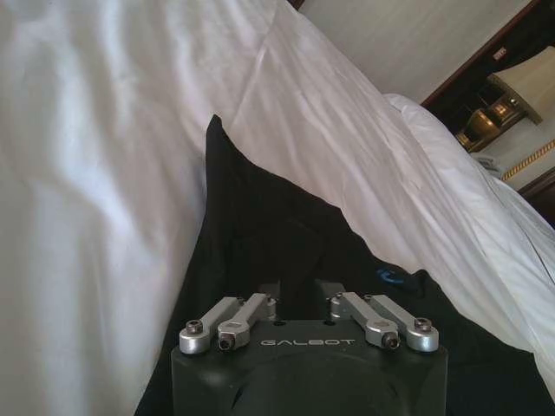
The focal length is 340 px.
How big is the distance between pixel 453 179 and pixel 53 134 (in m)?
1.049

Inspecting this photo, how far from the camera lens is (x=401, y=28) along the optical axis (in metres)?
3.078

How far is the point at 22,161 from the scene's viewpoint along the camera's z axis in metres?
0.185

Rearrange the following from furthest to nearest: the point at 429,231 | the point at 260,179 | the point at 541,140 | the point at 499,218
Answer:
the point at 541,140, the point at 499,218, the point at 429,231, the point at 260,179

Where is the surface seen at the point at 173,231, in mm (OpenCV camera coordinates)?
(-70, 13, 225)

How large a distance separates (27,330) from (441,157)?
1194 millimetres

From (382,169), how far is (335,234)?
0.320 metres

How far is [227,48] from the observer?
490 millimetres

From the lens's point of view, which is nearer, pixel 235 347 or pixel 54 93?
pixel 235 347

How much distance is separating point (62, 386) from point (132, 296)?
5.0cm

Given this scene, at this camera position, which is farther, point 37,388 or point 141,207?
point 141,207

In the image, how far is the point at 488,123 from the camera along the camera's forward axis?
7.302 feet

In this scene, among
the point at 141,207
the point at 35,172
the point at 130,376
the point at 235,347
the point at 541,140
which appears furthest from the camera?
the point at 541,140

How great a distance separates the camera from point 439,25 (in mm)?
3058

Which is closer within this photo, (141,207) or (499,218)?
(141,207)

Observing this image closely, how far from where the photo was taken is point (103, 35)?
1.008 feet

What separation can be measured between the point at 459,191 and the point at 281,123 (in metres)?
0.742

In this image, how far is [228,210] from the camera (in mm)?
269

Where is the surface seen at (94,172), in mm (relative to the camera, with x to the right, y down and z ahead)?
(-114, -25, 211)

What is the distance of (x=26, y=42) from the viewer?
240 mm

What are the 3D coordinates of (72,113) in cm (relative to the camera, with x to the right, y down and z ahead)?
(-13.8, -6.6, 22.6)

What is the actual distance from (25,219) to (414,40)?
3646mm

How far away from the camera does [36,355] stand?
139mm
